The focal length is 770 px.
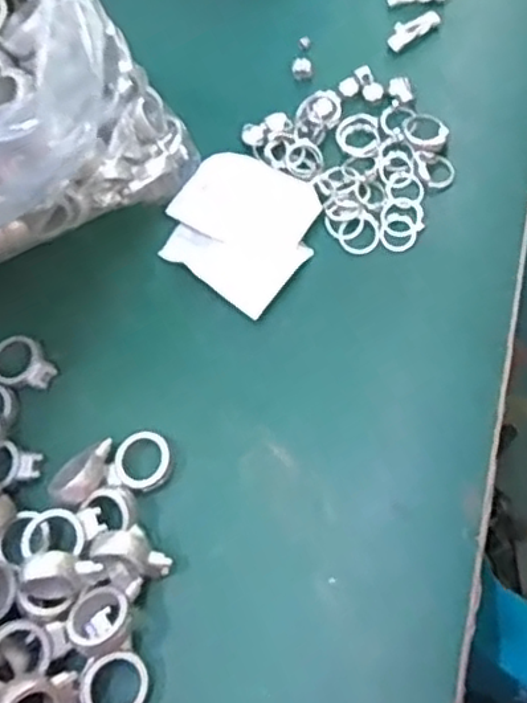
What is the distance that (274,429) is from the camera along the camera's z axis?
38.9cm

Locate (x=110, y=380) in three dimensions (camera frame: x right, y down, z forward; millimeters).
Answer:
(-78, 13, 417)

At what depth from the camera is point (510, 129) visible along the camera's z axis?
16.08 inches

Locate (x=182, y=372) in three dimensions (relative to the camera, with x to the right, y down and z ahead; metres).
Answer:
(-0.041, 0.009, 0.408)

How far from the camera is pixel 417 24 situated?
1.434 feet

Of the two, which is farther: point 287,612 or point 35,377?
point 35,377

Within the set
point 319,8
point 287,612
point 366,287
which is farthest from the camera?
point 319,8

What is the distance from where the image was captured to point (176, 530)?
0.39 metres

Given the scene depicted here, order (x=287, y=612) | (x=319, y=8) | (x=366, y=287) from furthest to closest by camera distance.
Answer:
(x=319, y=8) > (x=366, y=287) > (x=287, y=612)

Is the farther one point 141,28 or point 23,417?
point 141,28

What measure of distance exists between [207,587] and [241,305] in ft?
0.43

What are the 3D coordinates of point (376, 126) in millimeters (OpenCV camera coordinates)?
(64, -128, 424)

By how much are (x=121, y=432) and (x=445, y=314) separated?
0.565ft

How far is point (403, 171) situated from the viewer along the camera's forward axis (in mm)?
411

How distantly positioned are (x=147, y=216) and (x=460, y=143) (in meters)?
0.18

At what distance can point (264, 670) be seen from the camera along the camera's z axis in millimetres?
359

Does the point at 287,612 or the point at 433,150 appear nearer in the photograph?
the point at 287,612

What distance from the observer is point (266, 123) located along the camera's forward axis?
43.9cm

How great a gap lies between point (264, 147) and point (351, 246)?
8.0 cm

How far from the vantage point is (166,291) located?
421 millimetres

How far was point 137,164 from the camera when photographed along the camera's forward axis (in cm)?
42.4

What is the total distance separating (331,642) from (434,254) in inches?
7.33

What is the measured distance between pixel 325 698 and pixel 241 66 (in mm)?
333
